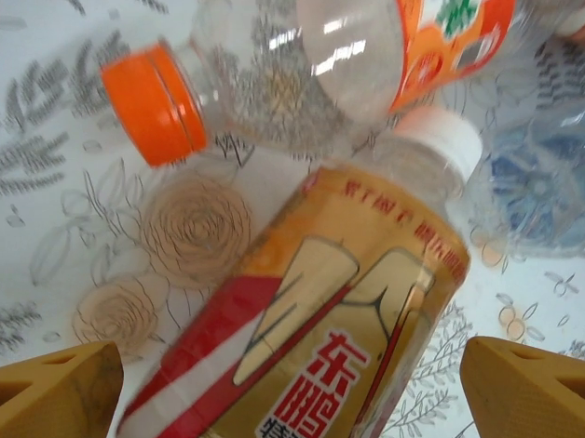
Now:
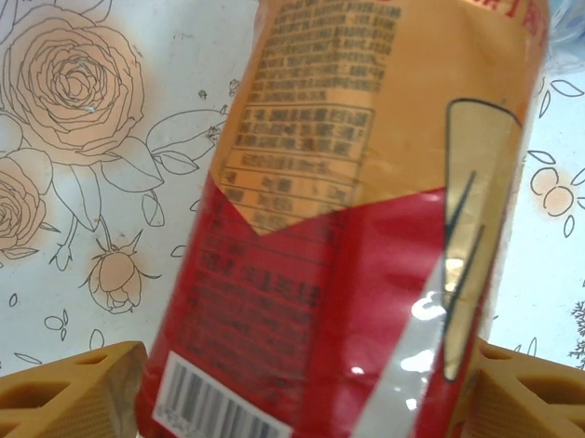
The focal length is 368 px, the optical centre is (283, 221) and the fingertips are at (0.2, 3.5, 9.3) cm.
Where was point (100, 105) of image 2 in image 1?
[215, 245]
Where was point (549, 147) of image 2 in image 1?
[509, 292]
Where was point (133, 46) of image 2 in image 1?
[247, 205]
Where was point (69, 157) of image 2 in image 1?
[184, 282]
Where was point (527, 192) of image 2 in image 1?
[497, 324]
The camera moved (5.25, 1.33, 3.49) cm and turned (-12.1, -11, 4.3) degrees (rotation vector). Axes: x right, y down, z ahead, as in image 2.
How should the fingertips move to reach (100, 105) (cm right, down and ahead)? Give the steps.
Same point in image 1: (215, 245)
Lens distortion: small
Without the rotation = (215, 245) rotated by (12.1, 11, -4.3) degrees = (285, 169)
Parallax in x = 285 - 100 = 185 px
Pixels from centre = 285 - 283 = 2 px
Depth = (focal length * move right - pixels from centre * move ahead) / parallax = (368 * 5.25 - 2 * 3.49) / 185 = (1932 - 6.98) / 185 = 1925.02 / 185 = 10.4 cm
Right of the camera = (x - centre x) * depth / focal length = (100 - 283) * 10.4 / 368 = -5.2 cm
Down from the camera = (y - centre y) * depth / focal length = (105 - 221) * 10.4 / 368 = -3.3 cm
From the fingertips = (right, down, depth) - fingertips = (-5.2, -3.3, 10.4) - (0.2, 3.5, 9.3) = (-5.4, -6.8, 1.1) cm
Is that point where the fingertips would close? no
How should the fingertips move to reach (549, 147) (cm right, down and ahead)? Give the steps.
Same point in image 1: (509, 292)
Lens distortion: small
Without the rotation = (509, 292) rotated by (12.1, 11, -4.3) degrees = (619, 196)
Parallax in x = 619 - 549 = 70 px
Pixels from centre = 619 - 283 = 336 px
Depth = (focal length * move right - pixels from centre * move ahead) / parallax = (368 * 5.25 - 336 * 3.49) / 70 = (1932 - 1172.64) / 70 = 759.36 / 70 = 10.8 cm
Right of the camera = (x - centre x) * depth / focal length = (549 - 283) * 10.8 / 368 = 7.8 cm
Down from the camera = (y - centre y) * depth / focal length = (147 - 221) * 10.8 / 368 = -2.2 cm
From the fingertips = (right, down, depth) - fingertips = (7.8, -2.2, 10.8) - (0.2, 3.5, 9.3) = (7.6, -5.7, 1.5) cm
Is that point where the fingertips would close? no
